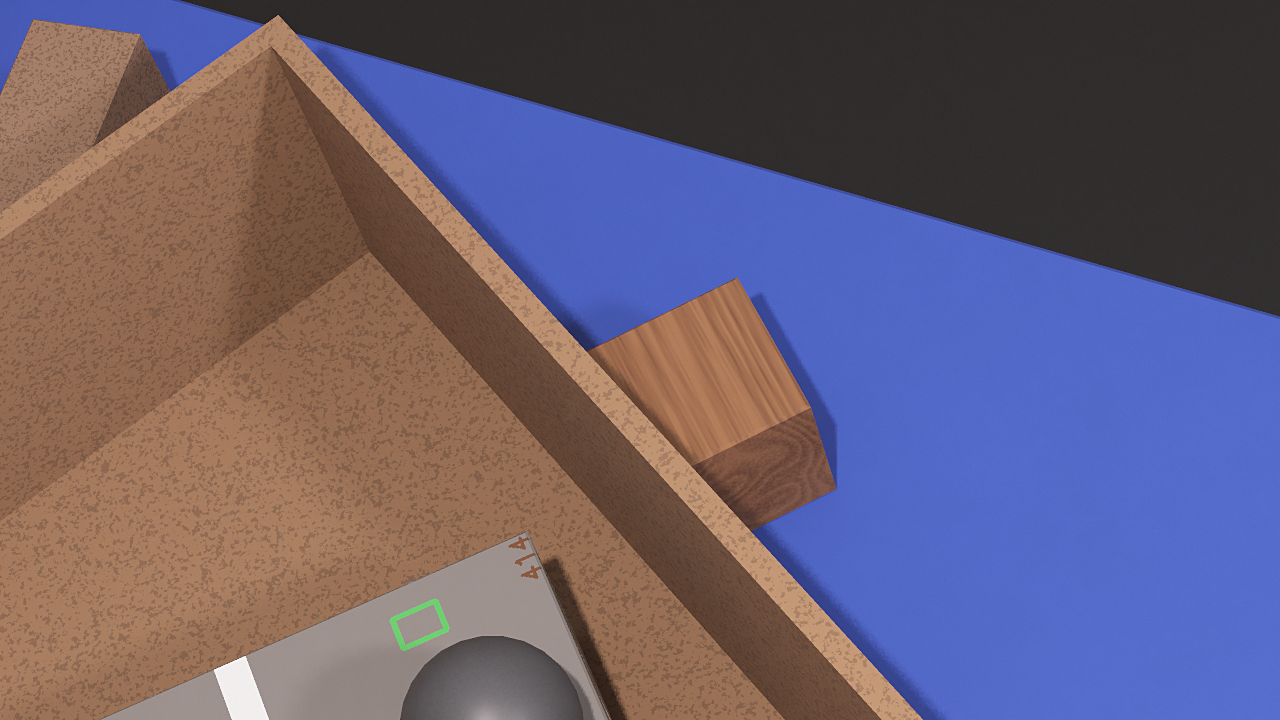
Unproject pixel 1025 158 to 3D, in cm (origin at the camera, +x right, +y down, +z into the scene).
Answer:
(20.3, -10.6, 197.8)

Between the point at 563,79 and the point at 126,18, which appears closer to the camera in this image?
the point at 126,18

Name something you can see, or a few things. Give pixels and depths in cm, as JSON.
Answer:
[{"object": "block", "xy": [724, 402], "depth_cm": 111.4}]

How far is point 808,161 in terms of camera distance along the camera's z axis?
200.4 cm

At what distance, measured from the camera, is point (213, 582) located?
1.175 m

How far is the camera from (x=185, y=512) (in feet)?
3.905

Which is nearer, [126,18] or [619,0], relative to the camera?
[126,18]

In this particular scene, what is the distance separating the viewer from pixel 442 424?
3.899 feet

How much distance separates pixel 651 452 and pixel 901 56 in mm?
1023

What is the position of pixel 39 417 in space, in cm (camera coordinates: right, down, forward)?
(-18.8, 1.8, 117.9)

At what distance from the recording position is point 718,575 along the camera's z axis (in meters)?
1.050

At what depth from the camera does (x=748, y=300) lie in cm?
113.1

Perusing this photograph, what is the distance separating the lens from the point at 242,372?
1.213 meters

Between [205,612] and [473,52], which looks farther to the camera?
[473,52]

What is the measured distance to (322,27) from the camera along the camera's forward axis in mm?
2114

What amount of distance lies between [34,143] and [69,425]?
0.090 metres

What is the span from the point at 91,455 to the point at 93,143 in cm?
10.3

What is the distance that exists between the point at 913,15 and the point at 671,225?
85.0 centimetres
